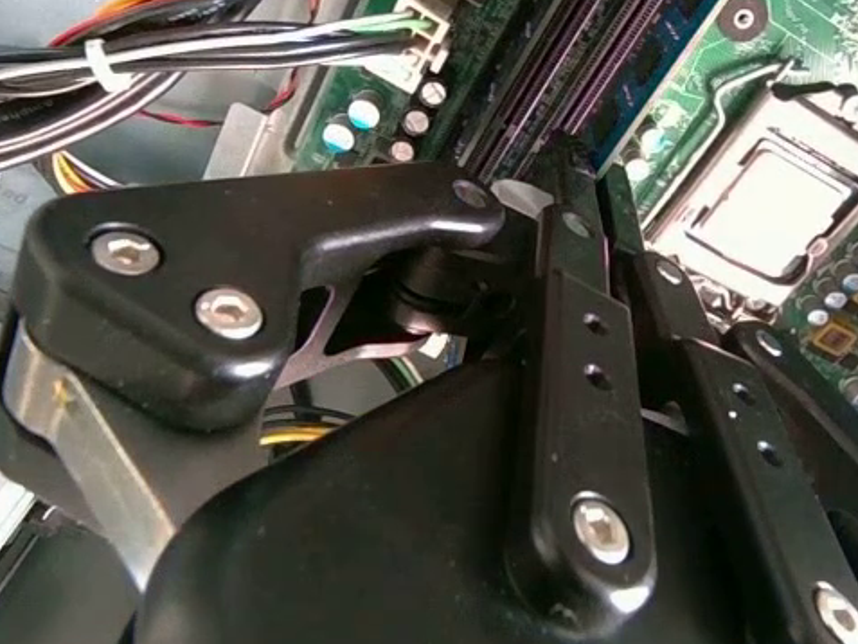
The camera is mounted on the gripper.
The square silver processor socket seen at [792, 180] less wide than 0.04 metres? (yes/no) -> no
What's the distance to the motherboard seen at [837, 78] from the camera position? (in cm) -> 17.8 centimetres
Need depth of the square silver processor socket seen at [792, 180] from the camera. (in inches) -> 7.4 inches
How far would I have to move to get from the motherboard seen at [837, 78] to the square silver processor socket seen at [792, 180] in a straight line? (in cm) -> 2.8 centimetres
